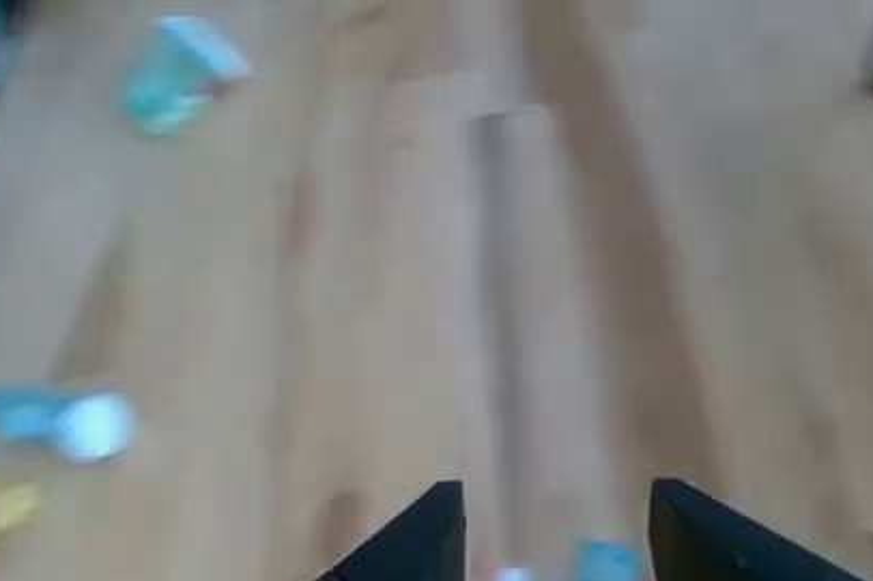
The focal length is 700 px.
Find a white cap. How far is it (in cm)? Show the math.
Pixel: (93, 427)
Edge pixels: (94, 397), (94, 459)
Apparent size = 459 − 397 = 62 px
True size ≈ 2.8 cm
Distance = focal length × true size / apparent size = 700 × 2.8 / 62 = 31.6 cm
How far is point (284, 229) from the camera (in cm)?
36.0
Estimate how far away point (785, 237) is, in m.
0.313
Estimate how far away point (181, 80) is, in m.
0.413
